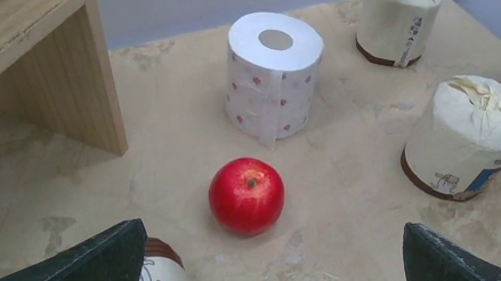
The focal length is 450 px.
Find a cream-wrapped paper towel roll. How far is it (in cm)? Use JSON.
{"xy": [474, 127], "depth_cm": 46.2}
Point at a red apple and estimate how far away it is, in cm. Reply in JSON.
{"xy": [248, 187], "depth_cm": 42.9}
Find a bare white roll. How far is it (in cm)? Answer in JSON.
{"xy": [275, 50], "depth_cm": 49.3}
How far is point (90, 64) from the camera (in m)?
0.409
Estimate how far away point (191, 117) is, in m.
0.565
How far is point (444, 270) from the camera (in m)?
0.110
